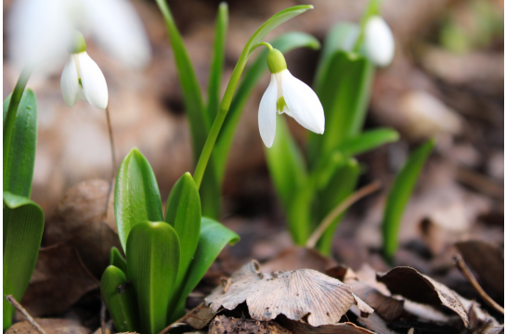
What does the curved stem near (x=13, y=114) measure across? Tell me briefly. The curved stem near (x=13, y=114) measures 3 mm across.
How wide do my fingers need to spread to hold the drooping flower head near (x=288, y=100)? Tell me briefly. The drooping flower head near (x=288, y=100) is roughly 17 mm across.
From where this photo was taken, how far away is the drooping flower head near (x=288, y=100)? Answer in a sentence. Relative to the camera, the drooping flower head near (x=288, y=100) sits at a depth of 157 mm.
